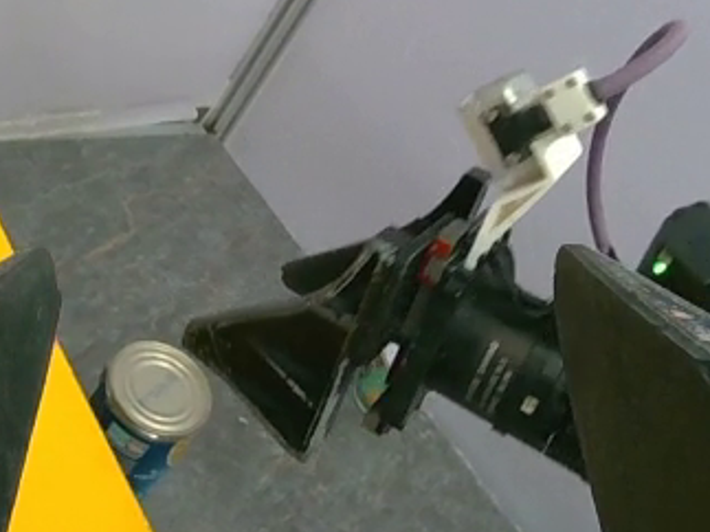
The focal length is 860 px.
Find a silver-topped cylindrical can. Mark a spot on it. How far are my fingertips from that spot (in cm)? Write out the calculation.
Where the fingertips would meet: at (300, 265), depth: about 14.9 cm
Silver-topped cylindrical can: at (152, 403), depth: about 61.0 cm
Forward = object depth - fingertip depth = 61.0 - 14.9 = 46.1 cm
Right of the fingertips: about -11.3 cm
Down from the fingertips: about 15.8 cm
Straight-line distance = sqrt(forward^2 + right^2 + down^2) = sqrt(46.1^2 + (-11.3)^2 + 15.8^2) = 50.0 cm
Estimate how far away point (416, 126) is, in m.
0.987
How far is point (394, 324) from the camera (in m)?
0.329
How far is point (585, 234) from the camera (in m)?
0.868
